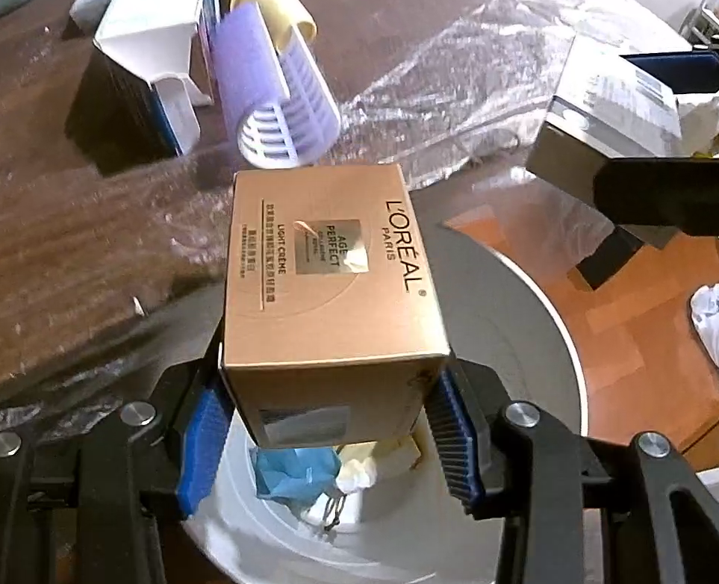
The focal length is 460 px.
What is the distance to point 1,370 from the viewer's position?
12.0cm

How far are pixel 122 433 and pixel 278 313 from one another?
38 millimetres

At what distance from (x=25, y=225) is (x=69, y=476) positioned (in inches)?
5.18

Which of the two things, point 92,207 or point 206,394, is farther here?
point 92,207

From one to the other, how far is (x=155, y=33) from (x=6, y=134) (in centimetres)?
10.2

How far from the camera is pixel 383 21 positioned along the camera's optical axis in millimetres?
233

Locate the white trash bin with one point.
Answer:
(392, 576)

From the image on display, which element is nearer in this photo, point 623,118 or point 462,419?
point 462,419

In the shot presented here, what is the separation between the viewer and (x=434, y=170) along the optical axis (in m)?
0.17

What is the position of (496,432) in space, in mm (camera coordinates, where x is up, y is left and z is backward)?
(-27, -26, -81)

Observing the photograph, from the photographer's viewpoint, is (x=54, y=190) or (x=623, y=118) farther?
(x=54, y=190)

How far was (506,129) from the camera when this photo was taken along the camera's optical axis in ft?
0.60

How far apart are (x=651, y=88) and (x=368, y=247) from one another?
0.12 meters

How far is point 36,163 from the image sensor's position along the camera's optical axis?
16.1cm

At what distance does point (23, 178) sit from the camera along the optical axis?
156 mm

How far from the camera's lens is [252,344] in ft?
0.29

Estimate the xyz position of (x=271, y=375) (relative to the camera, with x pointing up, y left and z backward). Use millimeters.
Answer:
(-16, 17, -87)

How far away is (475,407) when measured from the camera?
3.43 inches
